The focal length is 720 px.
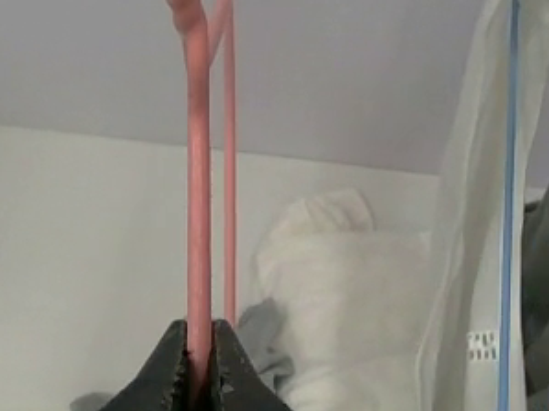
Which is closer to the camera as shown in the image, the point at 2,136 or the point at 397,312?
the point at 397,312

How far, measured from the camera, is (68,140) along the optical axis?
0.768 m

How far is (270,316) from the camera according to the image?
57.8 cm

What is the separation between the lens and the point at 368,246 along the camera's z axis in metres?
0.633

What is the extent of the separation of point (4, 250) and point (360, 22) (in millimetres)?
393

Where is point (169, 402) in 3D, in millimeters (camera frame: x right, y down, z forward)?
(-14, 27, 97)

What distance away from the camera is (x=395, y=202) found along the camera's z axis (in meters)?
0.709

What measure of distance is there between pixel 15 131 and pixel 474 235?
563mm

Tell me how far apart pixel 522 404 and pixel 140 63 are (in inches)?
18.68

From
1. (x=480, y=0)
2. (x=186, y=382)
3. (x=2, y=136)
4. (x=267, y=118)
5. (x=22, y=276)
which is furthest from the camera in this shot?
(x=2, y=136)

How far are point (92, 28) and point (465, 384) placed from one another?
0.465 metres

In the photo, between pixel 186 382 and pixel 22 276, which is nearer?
pixel 186 382

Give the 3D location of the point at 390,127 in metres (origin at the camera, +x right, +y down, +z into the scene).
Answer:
(0.107, -0.073, 0.689)

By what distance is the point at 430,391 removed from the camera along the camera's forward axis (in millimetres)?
369

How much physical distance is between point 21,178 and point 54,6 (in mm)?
193

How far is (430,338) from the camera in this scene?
15.09 inches

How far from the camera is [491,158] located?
0.377 m

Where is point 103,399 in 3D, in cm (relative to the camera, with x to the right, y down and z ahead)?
(-14.2, 16.1, 58.2)

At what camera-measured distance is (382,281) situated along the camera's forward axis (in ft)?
2.011

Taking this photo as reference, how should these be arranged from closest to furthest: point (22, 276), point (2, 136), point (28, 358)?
point (28, 358) < point (22, 276) < point (2, 136)

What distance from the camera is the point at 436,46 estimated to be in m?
0.609

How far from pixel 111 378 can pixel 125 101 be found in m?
0.280
